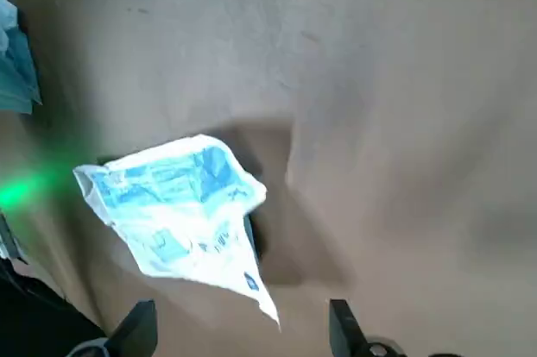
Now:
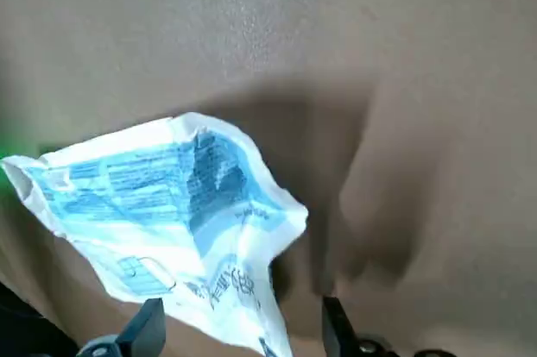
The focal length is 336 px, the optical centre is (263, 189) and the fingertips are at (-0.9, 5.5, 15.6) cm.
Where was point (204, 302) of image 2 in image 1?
[210, 256]
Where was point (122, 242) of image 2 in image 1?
[157, 219]
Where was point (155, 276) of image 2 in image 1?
[179, 242]
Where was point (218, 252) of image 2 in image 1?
[218, 219]
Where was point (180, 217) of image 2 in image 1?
[195, 196]
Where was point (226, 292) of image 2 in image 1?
[224, 247]
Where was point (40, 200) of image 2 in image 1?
[97, 197]
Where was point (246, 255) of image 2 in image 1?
[235, 220]
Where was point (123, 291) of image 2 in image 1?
[153, 264]
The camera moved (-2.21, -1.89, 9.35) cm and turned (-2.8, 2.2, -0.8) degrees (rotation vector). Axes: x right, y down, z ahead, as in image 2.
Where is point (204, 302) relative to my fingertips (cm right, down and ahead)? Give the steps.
In image 1: (210, 256)
Lens distortion: small
Corrected for the turn = (210, 256) rotated by (2.8, -2.2, 0.8) degrees = (196, 239)
Shift in y = 239 - 302 = -63 px
Pixels from centre = 239 - 189 = 50 px
Depth = (focal length × move down - pixels from centre × move ahead) / shift = (336 × (-1.89) - 50 × 9.35) / (-63) = (-635.04 - 467.5) / (-63) = -1102.54 / (-63) = 17.5 cm
Right of the camera = (x - centre x) × depth / focal length = (204 - 263) × 17.5 / 336 = -3.1 cm
Down from the camera = (y - centre y) × depth / focal length = (302 - 189) × 17.5 / 336 = 5.9 cm
From the fingertips = (right, down, depth) - fingertips = (-3.1, 5.9, 17.5) - (-0.9, 5.5, 15.6) = (-2.2, 0.4, 1.9) cm
Would closing now pinch that exact spot? no
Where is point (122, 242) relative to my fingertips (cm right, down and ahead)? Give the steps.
In image 1: (157, 219)
Lens distortion: small
Corrected for the turn = (157, 219) rotated by (2.8, -2.2, 0.8) degrees = (143, 201)
Shift in y = 201 - 242 = -41 px
Pixels from centre = 201 - 189 = 12 px
Depth = (focal length × move down - pixels from centre × move ahead) / shift = (336 × (-1.89) - 12 × 9.35) / (-41) = (-635.04 - 112.2) / (-41) = -747.24 / (-41) = 18.2 cm
Right of the camera = (x - centre x) × depth / focal length = (122 - 263) × 18.2 / 336 = -7.6 cm
Down from the camera = (y - centre y) × depth / focal length = (242 - 189) × 18.2 / 336 = 2.9 cm
From the fingertips = (right, down, depth) - fingertips = (-7.6, 2.9, 18.2) - (-0.9, 5.5, 15.6) = (-6.7, -2.6, 2.6) cm
Would closing now pinch that exact spot? no
